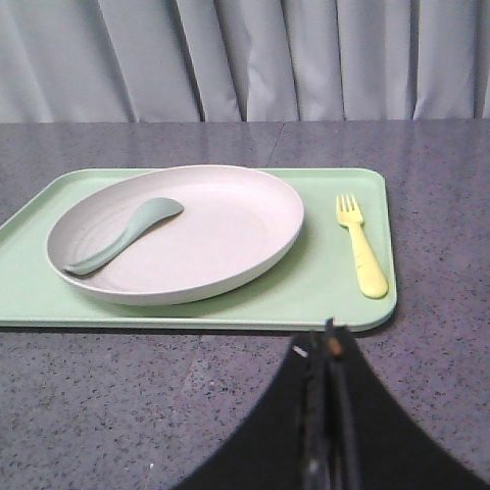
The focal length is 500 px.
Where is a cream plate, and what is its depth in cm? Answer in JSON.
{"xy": [240, 222], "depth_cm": 50.2}
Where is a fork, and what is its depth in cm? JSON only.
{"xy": [372, 281], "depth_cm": 39.8}
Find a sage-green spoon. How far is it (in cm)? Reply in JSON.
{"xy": [154, 209], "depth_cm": 49.5}
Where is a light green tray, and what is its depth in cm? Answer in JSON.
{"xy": [310, 288], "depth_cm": 40.6}
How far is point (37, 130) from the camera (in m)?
0.767
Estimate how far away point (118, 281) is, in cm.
42.4
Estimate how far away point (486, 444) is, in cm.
28.4
